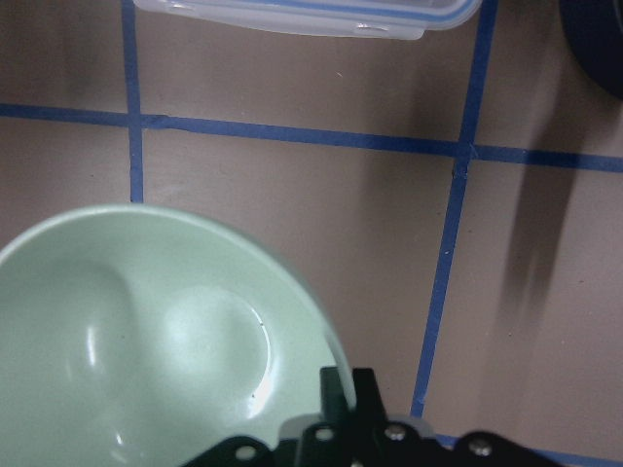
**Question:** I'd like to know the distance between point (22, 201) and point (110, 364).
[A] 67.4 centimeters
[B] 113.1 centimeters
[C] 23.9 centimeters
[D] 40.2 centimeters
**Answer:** C

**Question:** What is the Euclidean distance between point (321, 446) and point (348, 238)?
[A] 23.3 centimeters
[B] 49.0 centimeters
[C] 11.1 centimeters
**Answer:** A

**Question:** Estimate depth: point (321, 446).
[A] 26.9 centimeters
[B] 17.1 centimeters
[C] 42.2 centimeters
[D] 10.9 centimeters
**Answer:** D

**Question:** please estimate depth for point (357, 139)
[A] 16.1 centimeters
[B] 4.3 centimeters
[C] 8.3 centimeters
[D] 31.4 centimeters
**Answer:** D

